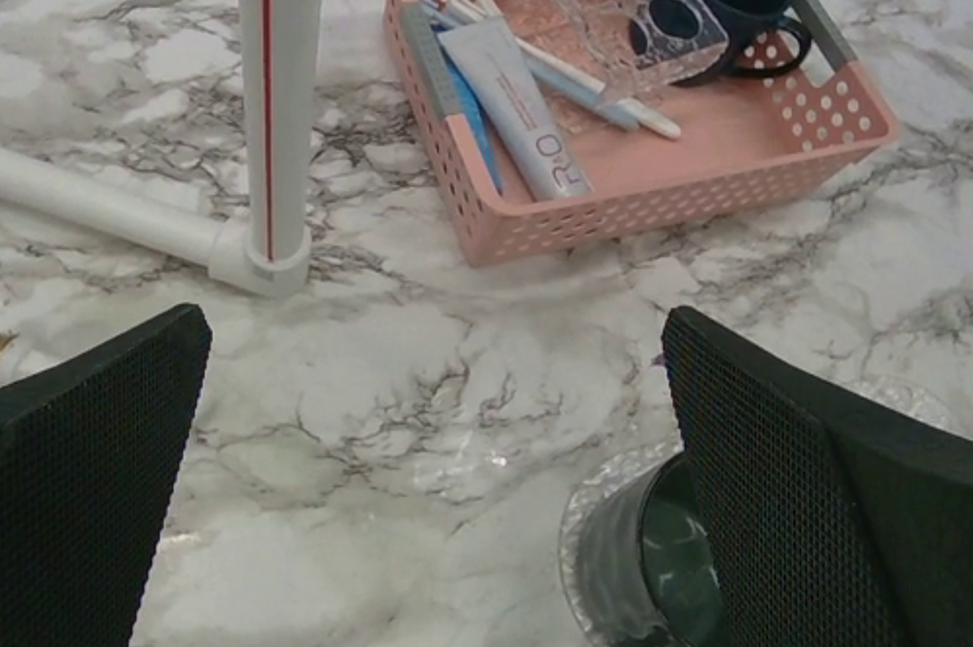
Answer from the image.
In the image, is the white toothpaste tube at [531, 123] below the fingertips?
No.
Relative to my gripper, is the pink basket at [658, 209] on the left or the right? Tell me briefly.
Right.
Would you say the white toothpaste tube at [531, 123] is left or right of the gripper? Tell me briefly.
Right.
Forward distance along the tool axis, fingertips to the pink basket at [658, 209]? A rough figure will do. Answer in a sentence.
The pink basket at [658, 209] is 9in ahead.
